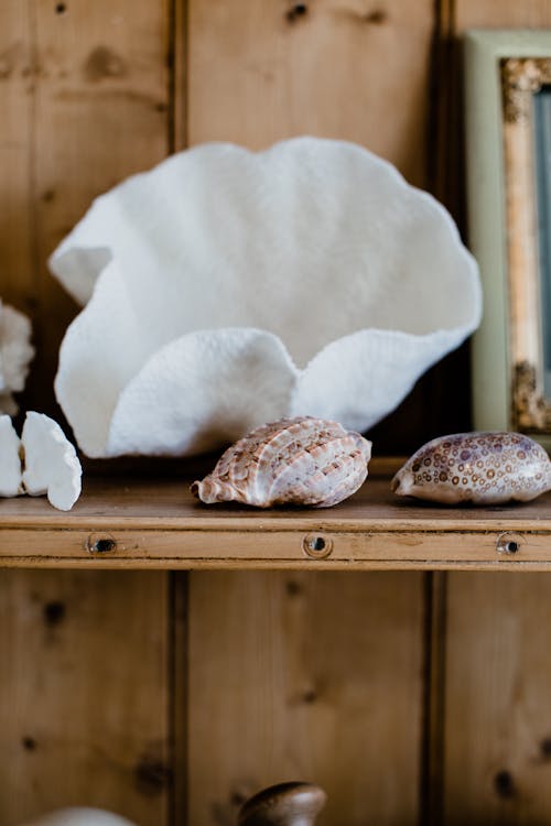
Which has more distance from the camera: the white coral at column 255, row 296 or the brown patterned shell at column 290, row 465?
The white coral is farther.

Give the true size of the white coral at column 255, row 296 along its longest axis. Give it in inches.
I'd say 7.9 inches.

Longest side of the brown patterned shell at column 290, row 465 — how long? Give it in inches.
About 2.9 inches.

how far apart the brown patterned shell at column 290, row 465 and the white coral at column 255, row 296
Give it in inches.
It's about 5.9 inches.

